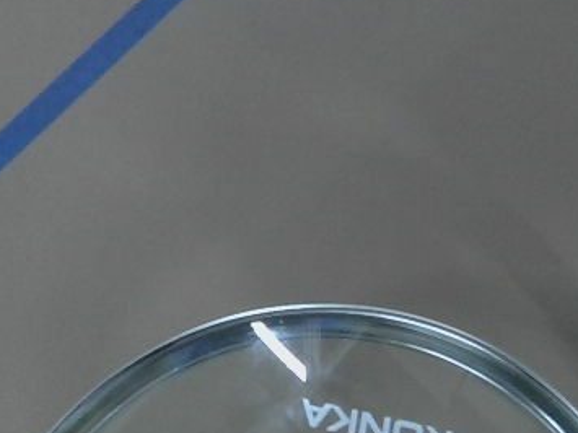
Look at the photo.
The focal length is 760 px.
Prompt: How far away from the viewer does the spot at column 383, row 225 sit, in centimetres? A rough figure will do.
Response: about 25 cm

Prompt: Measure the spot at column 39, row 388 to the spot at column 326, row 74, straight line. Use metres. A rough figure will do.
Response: about 0.14 m

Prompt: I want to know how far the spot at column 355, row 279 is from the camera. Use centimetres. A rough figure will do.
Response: about 25 cm

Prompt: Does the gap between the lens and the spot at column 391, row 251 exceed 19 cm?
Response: yes

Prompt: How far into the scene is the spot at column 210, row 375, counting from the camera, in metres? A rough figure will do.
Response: about 0.22 m

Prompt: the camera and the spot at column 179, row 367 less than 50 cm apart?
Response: yes

